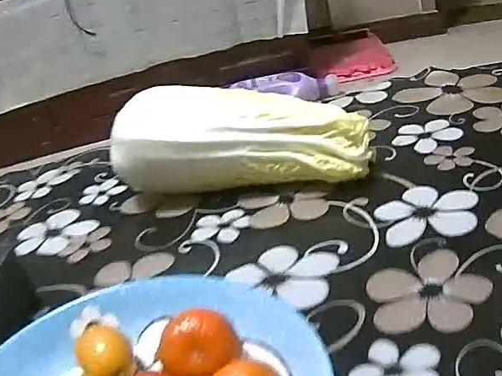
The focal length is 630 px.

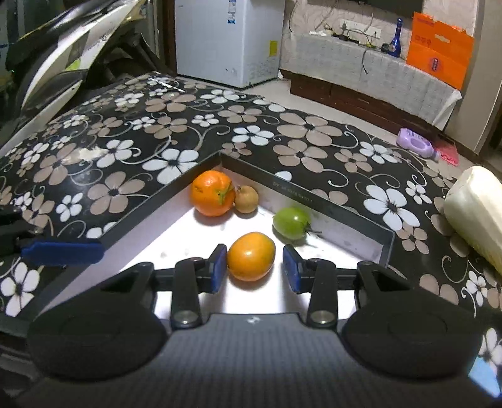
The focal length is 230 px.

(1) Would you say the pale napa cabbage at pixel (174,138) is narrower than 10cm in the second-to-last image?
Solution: yes
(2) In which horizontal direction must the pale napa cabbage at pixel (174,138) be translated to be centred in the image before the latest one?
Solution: right
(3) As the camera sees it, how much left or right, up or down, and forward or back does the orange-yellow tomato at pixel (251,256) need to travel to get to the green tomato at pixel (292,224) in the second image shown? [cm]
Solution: right: 3.2; up: 1.3; forward: 4.8
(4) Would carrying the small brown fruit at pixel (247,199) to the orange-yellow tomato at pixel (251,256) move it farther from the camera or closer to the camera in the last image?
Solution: closer
